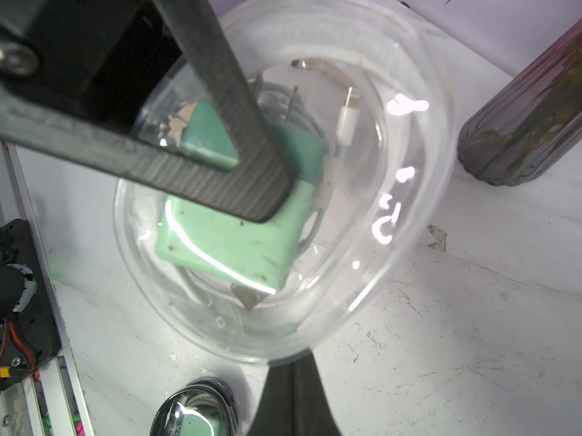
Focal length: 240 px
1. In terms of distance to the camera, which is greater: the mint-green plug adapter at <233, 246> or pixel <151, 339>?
pixel <151, 339>
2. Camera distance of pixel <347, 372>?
26.6cm
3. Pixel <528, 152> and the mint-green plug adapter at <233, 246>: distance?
35.6cm
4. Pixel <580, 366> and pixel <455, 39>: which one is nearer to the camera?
pixel <580, 366>
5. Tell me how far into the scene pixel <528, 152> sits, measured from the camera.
27.3cm
